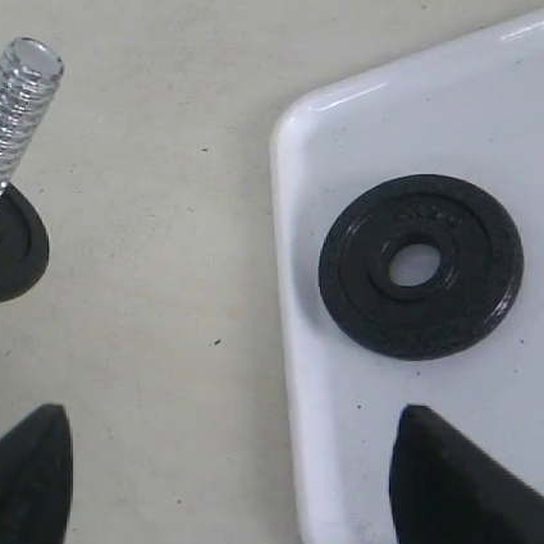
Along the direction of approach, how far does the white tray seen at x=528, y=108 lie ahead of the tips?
223 millimetres.
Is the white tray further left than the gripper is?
No.
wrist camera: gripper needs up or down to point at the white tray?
Up.
